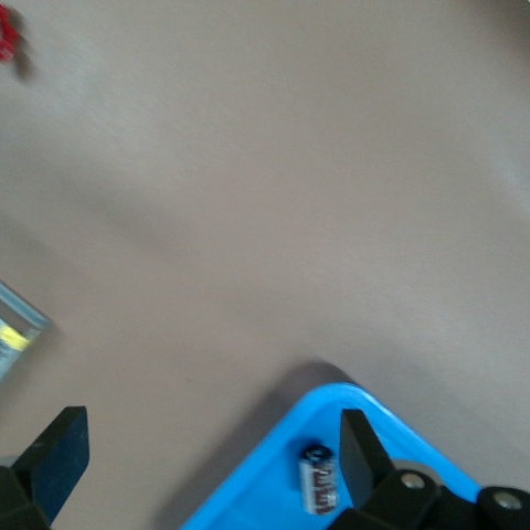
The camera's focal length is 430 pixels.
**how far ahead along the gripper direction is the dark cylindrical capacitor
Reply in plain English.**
Approx. 171 millimetres.

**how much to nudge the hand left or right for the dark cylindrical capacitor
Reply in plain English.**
I'd say 72 millimetres right.

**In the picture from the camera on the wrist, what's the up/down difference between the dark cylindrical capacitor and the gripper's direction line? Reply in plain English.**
About 107 millimetres down.

